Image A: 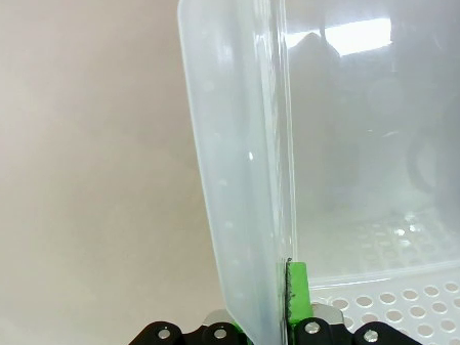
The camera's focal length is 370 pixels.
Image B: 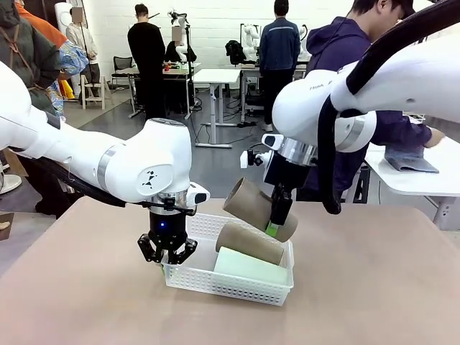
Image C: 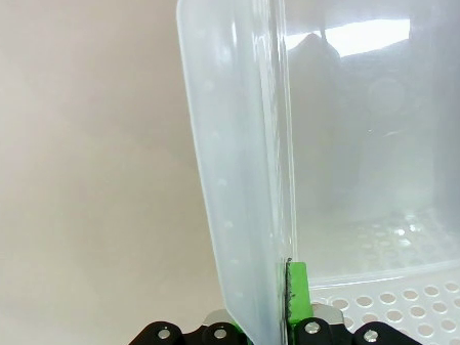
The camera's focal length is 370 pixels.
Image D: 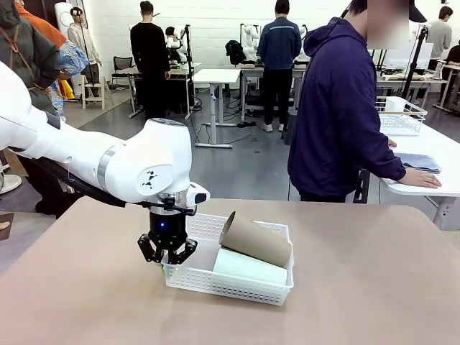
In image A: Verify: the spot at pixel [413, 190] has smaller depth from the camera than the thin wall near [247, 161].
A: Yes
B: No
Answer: B
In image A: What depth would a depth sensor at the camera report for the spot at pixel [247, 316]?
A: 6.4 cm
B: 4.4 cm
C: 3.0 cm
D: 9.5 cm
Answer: D
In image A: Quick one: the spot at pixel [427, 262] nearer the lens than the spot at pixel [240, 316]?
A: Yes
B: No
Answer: B
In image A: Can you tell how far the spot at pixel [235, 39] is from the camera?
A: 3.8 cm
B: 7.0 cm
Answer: B
